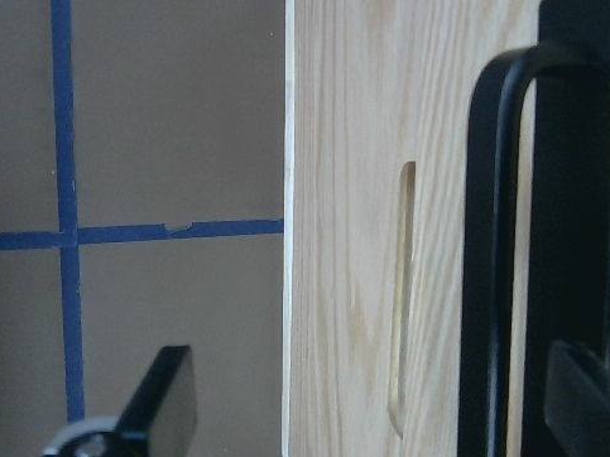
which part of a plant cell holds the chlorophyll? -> the chloroplasts hold the chlorophyll.
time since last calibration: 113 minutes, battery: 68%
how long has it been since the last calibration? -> it's been 113 minutes since the last calibration.
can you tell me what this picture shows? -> it shows a close-up of a pale wooden panel with a narrow groove, a black handle-like piece on the right, a grey-brown surface with blue lines on the left, and blurry gripper fingers at the bottom.
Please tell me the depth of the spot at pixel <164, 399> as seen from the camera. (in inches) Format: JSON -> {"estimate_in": 4.8}
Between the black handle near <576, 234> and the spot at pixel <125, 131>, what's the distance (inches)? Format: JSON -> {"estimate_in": 10.3}
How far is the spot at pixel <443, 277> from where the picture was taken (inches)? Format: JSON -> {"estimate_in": 8.9}
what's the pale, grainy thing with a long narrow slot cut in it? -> it looks like a wooden panel or board.
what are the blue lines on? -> the blue lines are on a flat grey-brown surface.
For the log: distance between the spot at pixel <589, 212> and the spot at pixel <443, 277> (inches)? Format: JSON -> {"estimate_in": 2.9}
